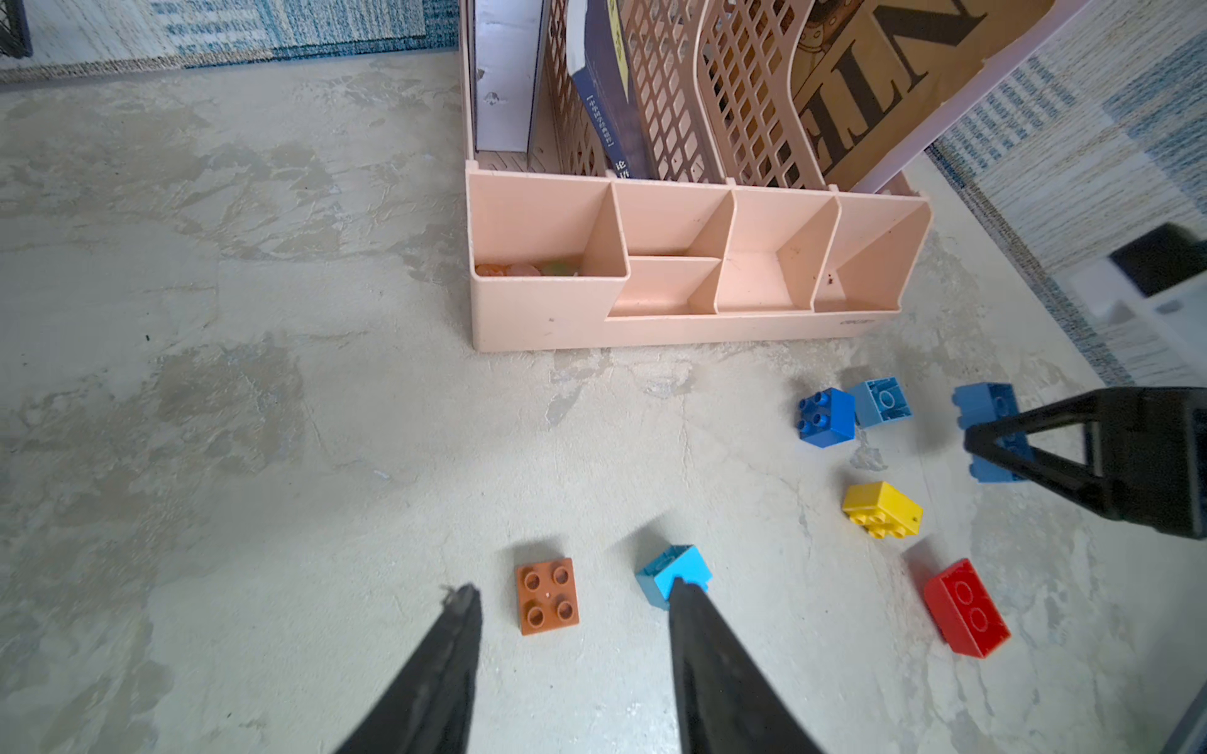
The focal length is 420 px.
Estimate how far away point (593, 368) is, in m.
0.299
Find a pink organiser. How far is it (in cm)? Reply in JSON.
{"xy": [653, 332], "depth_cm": 28.7}
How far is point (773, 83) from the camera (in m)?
0.345
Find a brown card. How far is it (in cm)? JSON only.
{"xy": [901, 78], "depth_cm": 26.5}
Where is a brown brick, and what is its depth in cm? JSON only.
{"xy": [547, 596], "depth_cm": 22.7}
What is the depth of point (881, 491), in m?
0.285
